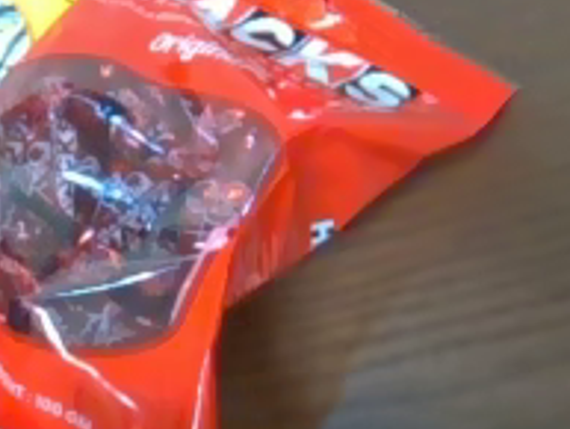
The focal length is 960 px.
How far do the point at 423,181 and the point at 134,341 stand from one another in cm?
9.3

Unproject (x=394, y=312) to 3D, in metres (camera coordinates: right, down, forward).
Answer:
(0.024, 0.022, 0.223)

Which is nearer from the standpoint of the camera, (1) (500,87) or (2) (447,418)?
(2) (447,418)

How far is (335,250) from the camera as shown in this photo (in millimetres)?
234

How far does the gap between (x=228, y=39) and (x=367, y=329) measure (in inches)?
3.12

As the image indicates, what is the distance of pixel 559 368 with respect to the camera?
0.699 feet

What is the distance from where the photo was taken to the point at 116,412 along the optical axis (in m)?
0.178

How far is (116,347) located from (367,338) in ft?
0.205

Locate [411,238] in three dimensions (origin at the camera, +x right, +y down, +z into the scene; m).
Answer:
(0.029, 0.006, 0.235)

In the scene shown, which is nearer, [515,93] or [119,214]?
[119,214]

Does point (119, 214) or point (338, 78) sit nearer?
point (119, 214)

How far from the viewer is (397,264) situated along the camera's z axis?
0.231 metres

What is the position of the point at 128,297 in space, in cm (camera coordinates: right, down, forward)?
(-3.1, 1.6, 18.8)

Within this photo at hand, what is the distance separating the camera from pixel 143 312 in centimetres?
18.7

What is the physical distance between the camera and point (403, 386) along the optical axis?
21.3cm

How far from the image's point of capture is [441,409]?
0.687 feet

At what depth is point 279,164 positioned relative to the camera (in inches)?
8.05

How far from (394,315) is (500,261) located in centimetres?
2.8

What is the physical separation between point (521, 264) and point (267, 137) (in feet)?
0.219

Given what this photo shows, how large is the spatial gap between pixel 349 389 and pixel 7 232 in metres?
0.082

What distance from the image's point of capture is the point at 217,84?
218 mm
